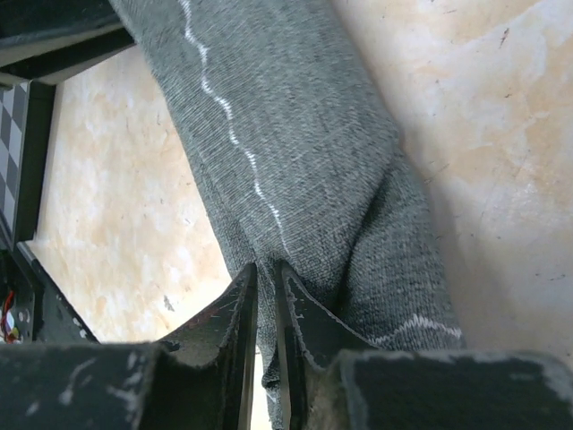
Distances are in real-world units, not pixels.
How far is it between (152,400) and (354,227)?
8.7cm

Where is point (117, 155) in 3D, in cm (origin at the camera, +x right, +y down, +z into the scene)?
(-11.5, -4.0, 26.0)

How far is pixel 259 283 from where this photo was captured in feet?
0.441

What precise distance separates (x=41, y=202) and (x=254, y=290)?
0.342 m

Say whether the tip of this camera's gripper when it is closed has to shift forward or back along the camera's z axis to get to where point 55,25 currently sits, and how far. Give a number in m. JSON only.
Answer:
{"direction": "forward", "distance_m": 0.020}

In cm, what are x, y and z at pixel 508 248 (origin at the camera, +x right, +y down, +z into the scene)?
(6.0, 0.9, 10.5)

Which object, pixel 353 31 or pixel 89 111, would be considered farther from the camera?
pixel 89 111

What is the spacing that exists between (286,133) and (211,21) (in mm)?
52

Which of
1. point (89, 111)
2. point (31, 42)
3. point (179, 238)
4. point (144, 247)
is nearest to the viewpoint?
point (31, 42)

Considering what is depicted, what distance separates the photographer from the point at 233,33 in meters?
0.131

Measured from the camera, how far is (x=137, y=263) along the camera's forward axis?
24.6cm

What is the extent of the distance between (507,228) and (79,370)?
106 millimetres

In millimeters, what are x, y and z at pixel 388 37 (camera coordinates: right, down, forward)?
(33, -57, 126)

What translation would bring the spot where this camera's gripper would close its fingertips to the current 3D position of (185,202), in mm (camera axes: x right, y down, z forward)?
(-47, -28, 58)

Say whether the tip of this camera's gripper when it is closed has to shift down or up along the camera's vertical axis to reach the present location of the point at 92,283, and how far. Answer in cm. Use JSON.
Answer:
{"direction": "down", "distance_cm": 3.2}

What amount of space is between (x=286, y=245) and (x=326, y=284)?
1.8cm

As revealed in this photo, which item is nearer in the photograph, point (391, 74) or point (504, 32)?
point (504, 32)

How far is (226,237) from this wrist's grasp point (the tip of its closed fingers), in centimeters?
2.0

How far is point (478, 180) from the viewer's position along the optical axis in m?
0.109

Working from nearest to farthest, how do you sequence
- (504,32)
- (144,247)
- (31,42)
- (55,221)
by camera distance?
(504,32)
(31,42)
(144,247)
(55,221)

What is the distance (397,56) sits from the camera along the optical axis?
12.4 cm

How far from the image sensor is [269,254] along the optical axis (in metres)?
0.131

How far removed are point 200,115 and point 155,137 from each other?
9.7 cm

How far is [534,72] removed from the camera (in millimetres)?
99

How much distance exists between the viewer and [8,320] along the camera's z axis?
439 mm

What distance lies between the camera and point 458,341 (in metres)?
0.106

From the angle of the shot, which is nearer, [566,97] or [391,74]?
[566,97]
